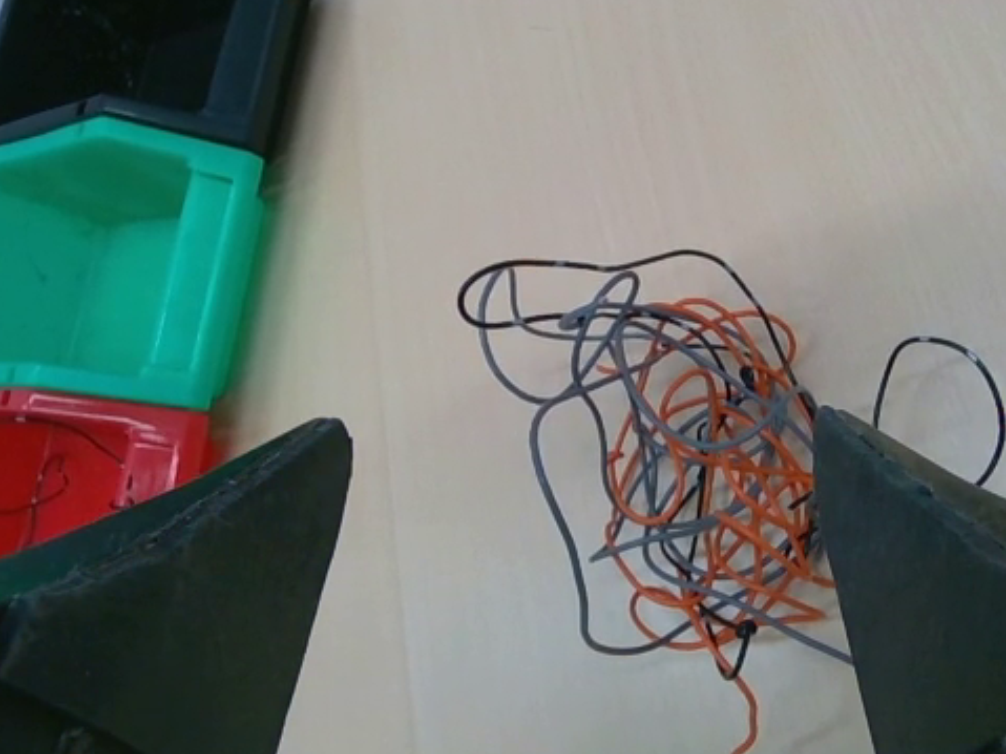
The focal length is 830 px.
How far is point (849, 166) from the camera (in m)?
0.26
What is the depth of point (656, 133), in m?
0.30
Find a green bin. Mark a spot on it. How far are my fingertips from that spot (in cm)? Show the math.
Where the fingertips would meet: pixel (577, 437), depth ≈ 14.9 cm
Green bin: pixel (95, 240), depth ≈ 47.6 cm
Forward = object depth − fingertip depth = 47.6 − 14.9 = 32.7 cm
Right of the fingertips ≈ -29.1 cm
Down from the fingertips ≈ -7.1 cm
Distance = √(forward² + right² + down²) = √(32.7² + (-29.1)² + (-7.1)²) = 44.3 cm
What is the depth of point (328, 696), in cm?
31.6
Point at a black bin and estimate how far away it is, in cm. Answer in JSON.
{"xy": [156, 17], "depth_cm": 47.8}
